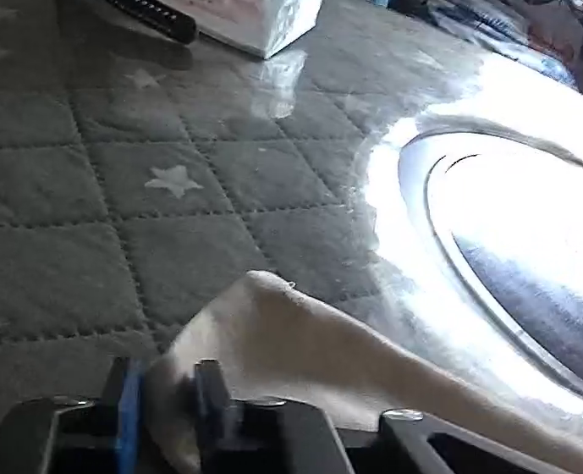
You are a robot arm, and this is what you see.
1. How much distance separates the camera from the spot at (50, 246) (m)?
Roughly 0.206 metres.
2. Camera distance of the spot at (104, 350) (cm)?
Roughly 17.8 centimetres.
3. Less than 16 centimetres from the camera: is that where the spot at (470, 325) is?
No.
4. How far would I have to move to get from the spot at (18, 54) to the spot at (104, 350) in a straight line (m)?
Roughly 0.215 metres.
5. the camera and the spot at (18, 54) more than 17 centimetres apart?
Yes.
